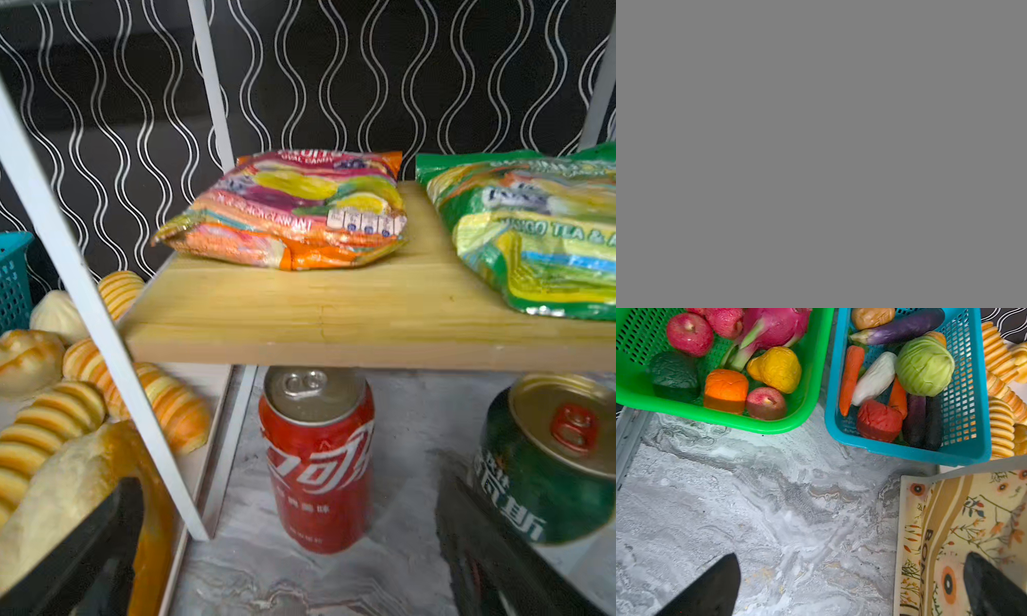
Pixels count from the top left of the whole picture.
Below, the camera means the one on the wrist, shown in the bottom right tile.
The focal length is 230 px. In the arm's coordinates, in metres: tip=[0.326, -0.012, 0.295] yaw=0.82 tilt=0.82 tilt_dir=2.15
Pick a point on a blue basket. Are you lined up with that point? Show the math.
Blue basket: pixel (971, 348)
Spot straight below the gripper: (805, 533)
Error right in the picture ≈ 0.275 m
Error up in the picture ≈ 0.293 m
Picture right, in the arm's axes = (cos(yaw), sin(yaw)) = (cos(0.82), sin(0.82)) = (0.682, 0.731)
Picture up, in the arm's axes = (-sin(yaw), cos(yaw)) = (-0.731, 0.682)
Move = error right × picture right + error up × picture up = 0.275 × (0.682, 0.731) + 0.293 × (-0.731, 0.682) = (-0.027, 0.401) m
New position = tip + move = (0.326, -0.012) + (-0.027, 0.401) = (0.299, 0.389) m
Length of the move = √((-0.027)² + 0.401²) = 0.402 m
Lined up (within 0.02 m)? 0.402 ≥ 0.02, so no
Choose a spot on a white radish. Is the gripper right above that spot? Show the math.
White radish: pixel (874, 380)
Spot straight below the gripper: (805, 533)
Error right in the picture ≈ 0.100 m
Error up in the picture ≈ 0.231 m
Picture right, in the arm's axes = (cos(yaw), sin(yaw)) = (cos(0.82), sin(0.82)) = (0.682, 0.731)
Picture up, in the arm's axes = (-sin(yaw), cos(yaw)) = (-0.731, 0.682)
Move = error right × picture right + error up × picture up = 0.100 × (0.682, 0.731) + 0.231 × (-0.731, 0.682) = (-0.101, 0.231) m
New position = tip + move = (0.326, -0.012) + (-0.101, 0.231) = (0.225, 0.219) m
Length of the move = √((-0.101)² + 0.231²) = 0.252 m
Lined up (within 0.02 m)? 0.252 ≥ 0.02, so no
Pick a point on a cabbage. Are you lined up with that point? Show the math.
Cabbage: pixel (924, 364)
Spot straight below the gripper: (805, 533)
Error right in the picture ≈ 0.166 m
Error up in the picture ≈ 0.234 m
Picture right, in the arm's axes = (cos(yaw), sin(yaw)) = (cos(0.82), sin(0.82)) = (0.682, 0.731)
Picture up, in the arm's axes = (-sin(yaw), cos(yaw)) = (-0.731, 0.682)
Move = error right × picture right + error up × picture up = 0.166 × (0.682, 0.731) + 0.234 × (-0.731, 0.682) = (-0.058, 0.281) m
New position = tip + move = (0.326, -0.012) + (-0.058, 0.281) = (0.268, 0.269) m
Length of the move = √((-0.058)² + 0.281²) = 0.287 m
Lined up (within 0.02 m)? 0.287 ≥ 0.02, so no
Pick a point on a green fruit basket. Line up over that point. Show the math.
Green fruit basket: pixel (821, 331)
Spot straight below the gripper: (805, 533)
Error right in the picture ≈ 0.002 m
Error up in the picture ≈ 0.266 m
Picture right, in the arm's axes = (cos(yaw), sin(yaw)) = (cos(0.82), sin(0.82)) = (0.682, 0.731)
Picture up, in the arm's axes = (-sin(yaw), cos(yaw)) = (-0.731, 0.682)
Move = error right × picture right + error up × picture up = 0.002 × (0.682, 0.731) + 0.266 × (-0.731, 0.682) = (-0.193, 0.183) m
New position = tip + move = (0.326, -0.012) + (-0.193, 0.183) = (0.133, 0.171) m
Length of the move = √((-0.193)² + 0.183²) = 0.266 m
Lined up before moving (within 0.02 m)? 0.266 ≥ 0.02, so no
